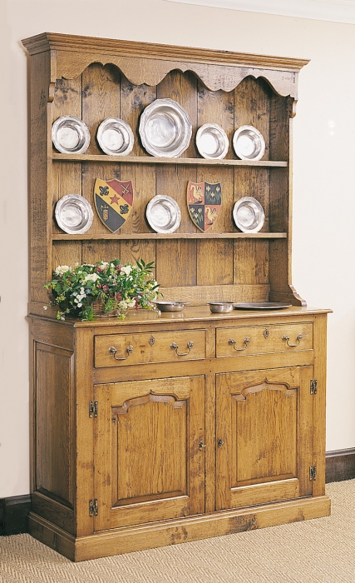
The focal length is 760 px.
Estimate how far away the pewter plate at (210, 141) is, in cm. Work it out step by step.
Opposite edges: (212, 123), (212, 160)
Actual size ≈ 19.3 cm
Apparent size = 160 − 123 = 37 px
Depth = focal length × actual size ÷ apparent size = 760 × 19.3 ÷ 37 = 396.4 cm
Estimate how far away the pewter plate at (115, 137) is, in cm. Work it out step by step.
Opposite edges: (114, 118), (114, 155)
Actual size ≈ 18.9 cm
Apparent size = 155 − 118 = 37 px
Depth = focal length × actual size ÷ apparent size = 760 × 18.9 ÷ 37 = 388.2 cm
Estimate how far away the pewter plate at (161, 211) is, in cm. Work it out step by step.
Opposite edges: (163, 194), (163, 234)
Actual size ≈ 20.3 cm
Apparent size = 234 − 194 = 40 px
Depth = focal length × actual size ÷ apparent size = 760 × 20.3 ÷ 40 = 385.7 cm
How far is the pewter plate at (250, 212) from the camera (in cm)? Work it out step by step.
Opposite edges: (248, 196), (248, 233)
Actual size ≈ 20.4 cm
Apparent size = 233 − 196 = 37 px
Depth = focal length × actual size ÷ apparent size = 760 × 20.4 ÷ 37 = 419.0 cm
